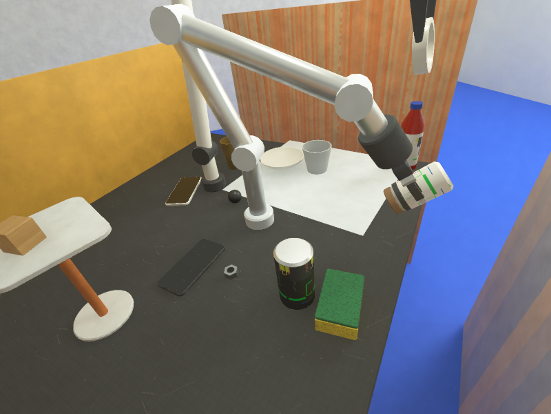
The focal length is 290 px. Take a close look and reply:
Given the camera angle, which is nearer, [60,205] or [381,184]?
[60,205]

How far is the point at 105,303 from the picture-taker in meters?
0.567

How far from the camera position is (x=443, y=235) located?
63.30 inches

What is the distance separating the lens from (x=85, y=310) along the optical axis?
1.833ft

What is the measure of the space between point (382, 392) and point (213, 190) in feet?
3.031

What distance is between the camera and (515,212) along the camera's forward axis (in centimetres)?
170.0

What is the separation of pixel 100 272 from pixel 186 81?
19.21 inches

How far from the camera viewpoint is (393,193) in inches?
22.54

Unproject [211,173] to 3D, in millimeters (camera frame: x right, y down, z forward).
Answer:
(-188, -99, 850)

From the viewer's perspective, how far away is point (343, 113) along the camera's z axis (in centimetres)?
44.0

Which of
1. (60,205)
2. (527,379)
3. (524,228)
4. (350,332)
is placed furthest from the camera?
(524,228)

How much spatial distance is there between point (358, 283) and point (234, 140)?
0.364m

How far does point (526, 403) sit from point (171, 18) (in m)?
0.938

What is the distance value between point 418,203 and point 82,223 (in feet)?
1.929

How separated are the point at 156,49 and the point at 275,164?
22.03 inches

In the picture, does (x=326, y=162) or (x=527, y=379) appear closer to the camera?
(x=527, y=379)

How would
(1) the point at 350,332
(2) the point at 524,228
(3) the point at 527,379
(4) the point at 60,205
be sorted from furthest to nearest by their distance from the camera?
(2) the point at 524,228 > (3) the point at 527,379 > (4) the point at 60,205 > (1) the point at 350,332

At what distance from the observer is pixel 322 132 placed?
1.299 m

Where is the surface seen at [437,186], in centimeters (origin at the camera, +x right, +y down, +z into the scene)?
(29.9, -3.8, 53.3)

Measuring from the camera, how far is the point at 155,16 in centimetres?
47.6

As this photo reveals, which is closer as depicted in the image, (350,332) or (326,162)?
(350,332)

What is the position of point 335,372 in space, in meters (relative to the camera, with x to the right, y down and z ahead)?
(0.089, 0.247, 0.430)

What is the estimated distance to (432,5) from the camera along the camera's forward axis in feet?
1.763
